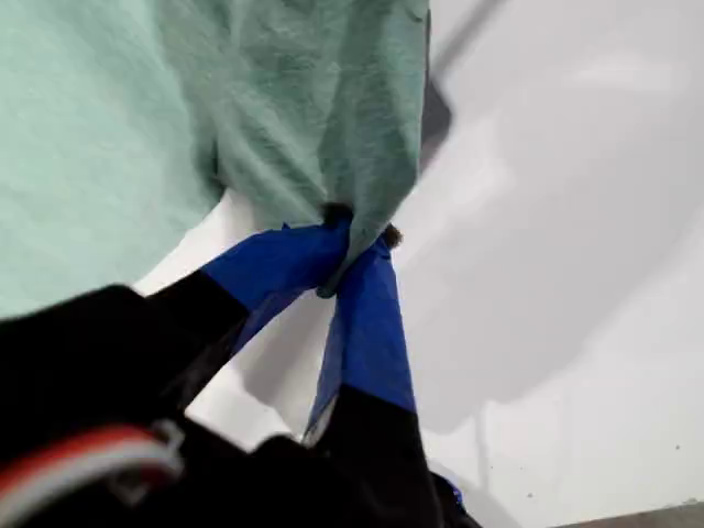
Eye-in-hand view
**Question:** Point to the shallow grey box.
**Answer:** shallow grey box not visible

**Question:** what is distance of the point at (469, 279) to the camera
**Answer:** 8.9 inches

**Question:** For this image, determine the depth of the table at pixel (572, 276).
**Answer:** 8.3 inches

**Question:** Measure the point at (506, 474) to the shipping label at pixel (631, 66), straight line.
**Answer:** shipping label not visible

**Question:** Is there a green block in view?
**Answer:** no

